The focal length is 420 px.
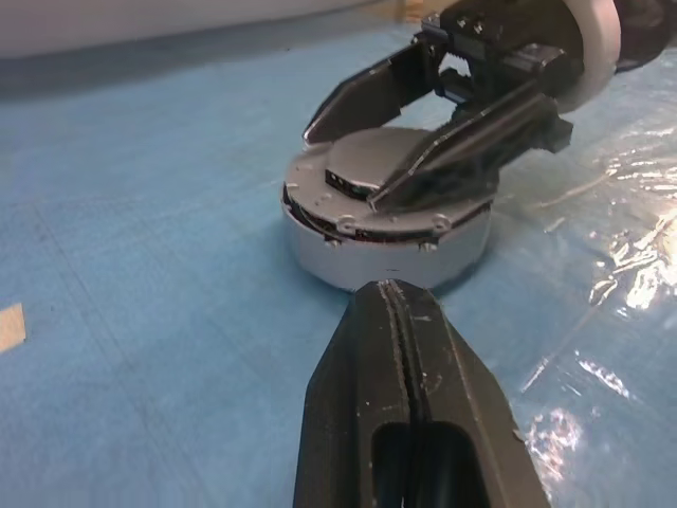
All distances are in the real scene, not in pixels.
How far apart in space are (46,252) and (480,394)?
0.710 feet

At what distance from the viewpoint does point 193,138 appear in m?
0.305

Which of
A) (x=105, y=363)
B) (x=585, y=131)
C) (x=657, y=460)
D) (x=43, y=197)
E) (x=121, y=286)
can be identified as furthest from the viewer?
(x=585, y=131)

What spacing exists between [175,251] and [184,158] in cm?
10.4

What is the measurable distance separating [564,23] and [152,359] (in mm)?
200

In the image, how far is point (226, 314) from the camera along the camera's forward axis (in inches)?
6.70

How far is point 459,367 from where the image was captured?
0.220 feet

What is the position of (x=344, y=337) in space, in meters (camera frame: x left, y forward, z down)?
(-0.001, 0.079, 0.015)

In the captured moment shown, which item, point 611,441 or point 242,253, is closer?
point 611,441

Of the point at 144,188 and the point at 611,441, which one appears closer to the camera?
the point at 611,441

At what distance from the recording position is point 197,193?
9.65 inches

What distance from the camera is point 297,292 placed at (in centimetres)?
18.0

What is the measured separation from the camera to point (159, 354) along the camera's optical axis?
0.509ft

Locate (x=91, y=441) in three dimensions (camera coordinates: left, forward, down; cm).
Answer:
(7.7, 12.9, 5.8)

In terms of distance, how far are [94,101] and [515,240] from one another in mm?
368

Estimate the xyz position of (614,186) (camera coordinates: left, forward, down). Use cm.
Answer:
(-17.2, 25.6, -4.4)

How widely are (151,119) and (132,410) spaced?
26.7cm

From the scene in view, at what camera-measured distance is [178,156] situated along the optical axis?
0.925ft

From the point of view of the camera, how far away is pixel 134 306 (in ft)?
0.571

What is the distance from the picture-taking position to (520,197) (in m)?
0.245

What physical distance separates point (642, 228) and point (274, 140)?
23.5cm

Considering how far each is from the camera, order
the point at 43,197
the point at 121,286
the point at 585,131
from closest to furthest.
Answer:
the point at 121,286, the point at 43,197, the point at 585,131

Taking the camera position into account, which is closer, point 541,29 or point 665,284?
point 541,29
